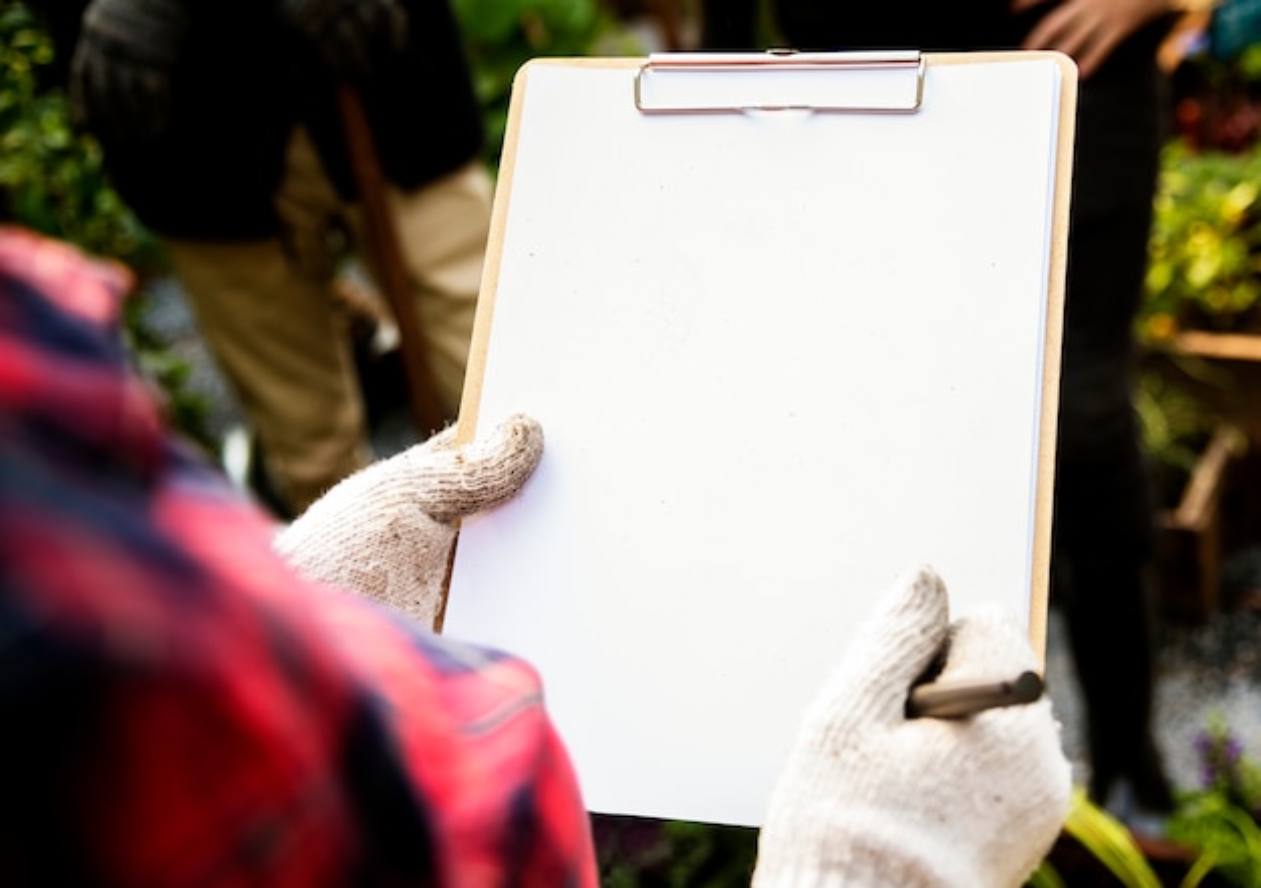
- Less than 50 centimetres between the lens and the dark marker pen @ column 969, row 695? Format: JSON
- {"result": false}
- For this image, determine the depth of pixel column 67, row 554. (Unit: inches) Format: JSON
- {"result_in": 20.3}
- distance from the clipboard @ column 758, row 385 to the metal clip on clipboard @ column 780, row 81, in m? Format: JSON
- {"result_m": 0.128}
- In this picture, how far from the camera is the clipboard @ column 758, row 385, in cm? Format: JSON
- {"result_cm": 90.6}
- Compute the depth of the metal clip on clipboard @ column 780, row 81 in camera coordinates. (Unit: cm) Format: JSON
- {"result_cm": 92.1}
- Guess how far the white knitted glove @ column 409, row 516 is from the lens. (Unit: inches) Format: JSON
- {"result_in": 34.4}
